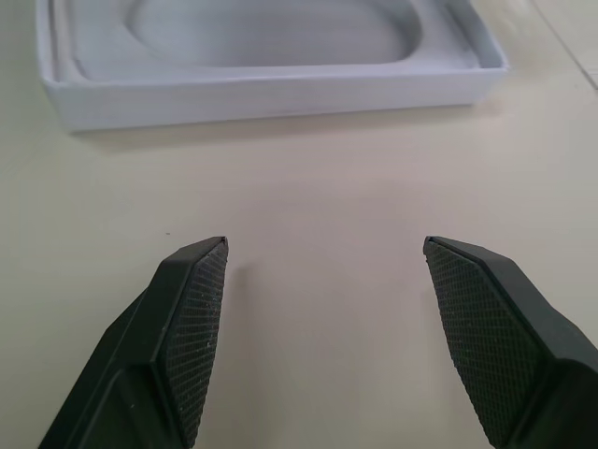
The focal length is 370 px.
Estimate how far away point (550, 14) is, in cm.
23.2
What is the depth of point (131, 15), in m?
0.14
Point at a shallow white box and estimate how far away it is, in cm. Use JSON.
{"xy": [125, 63], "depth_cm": 13.2}
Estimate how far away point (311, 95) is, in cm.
14.4
